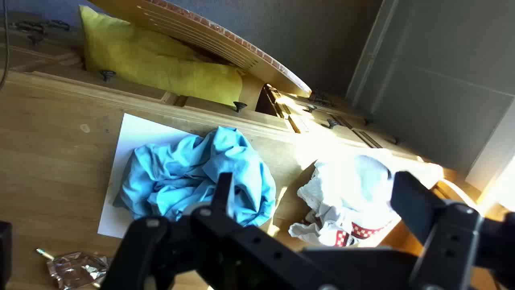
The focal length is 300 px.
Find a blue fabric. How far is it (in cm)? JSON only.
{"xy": [192, 173], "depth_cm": 53.6}
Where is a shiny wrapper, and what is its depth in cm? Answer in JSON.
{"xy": [76, 268], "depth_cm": 64.2}
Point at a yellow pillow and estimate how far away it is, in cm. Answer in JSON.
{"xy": [156, 60], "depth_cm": 76.8}
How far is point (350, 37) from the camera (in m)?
1.30
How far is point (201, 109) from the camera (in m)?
0.58
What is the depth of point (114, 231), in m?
0.63
